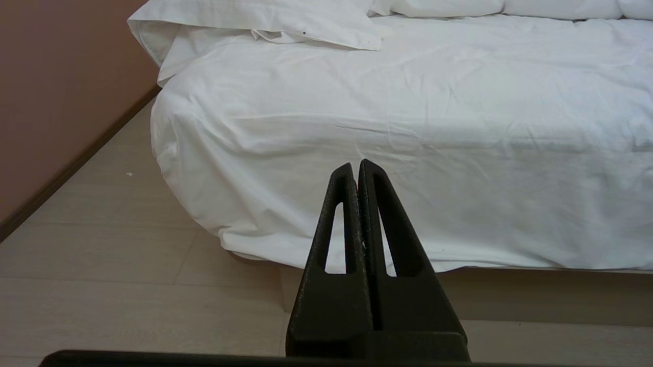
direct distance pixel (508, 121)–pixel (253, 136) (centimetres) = 34.8
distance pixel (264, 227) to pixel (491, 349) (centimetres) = 60.2
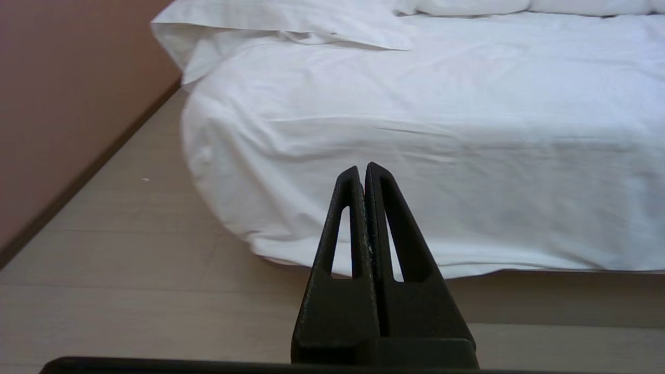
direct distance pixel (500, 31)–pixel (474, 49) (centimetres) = 15.1
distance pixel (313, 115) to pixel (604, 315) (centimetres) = 84.5
